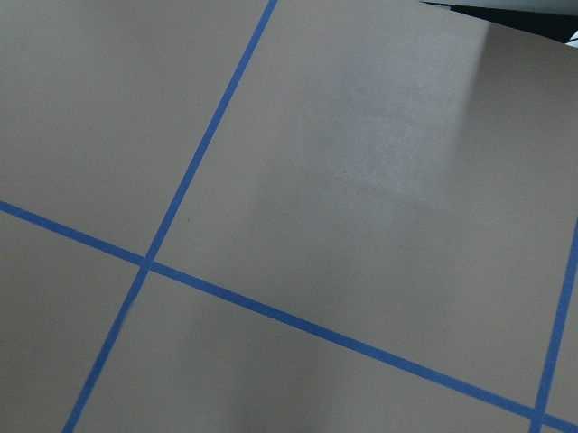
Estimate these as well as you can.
Input: Roughly how much farther back than the spot at column 354, row 409 is the spot at column 171, row 139 in cm? Just the number.
Output: 7
Input: Roughly how much farther back than the spot at column 352, row 327 is the spot at column 526, row 69 in cm? Just the number.
Output: 7
Input: how far between the spot at column 354, row 409 and the spot at column 40, row 245
[cm] Just the number.
Output: 35
